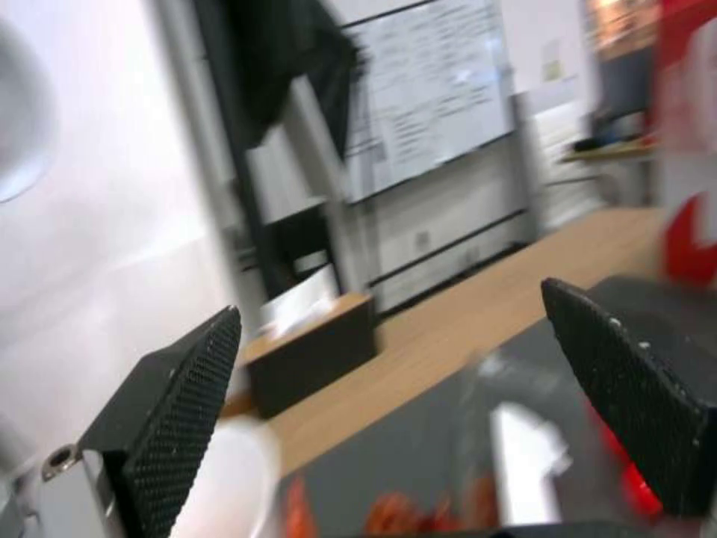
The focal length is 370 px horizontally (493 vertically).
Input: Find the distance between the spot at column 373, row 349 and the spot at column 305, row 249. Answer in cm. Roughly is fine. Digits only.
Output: 218
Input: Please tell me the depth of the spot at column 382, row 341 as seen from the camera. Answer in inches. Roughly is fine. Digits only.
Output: 26
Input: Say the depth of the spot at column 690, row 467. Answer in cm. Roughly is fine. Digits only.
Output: 7
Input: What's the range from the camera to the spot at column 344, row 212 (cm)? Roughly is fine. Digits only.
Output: 269
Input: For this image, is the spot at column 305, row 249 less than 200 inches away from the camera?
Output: yep
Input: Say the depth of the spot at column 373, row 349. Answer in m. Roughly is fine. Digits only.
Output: 0.60
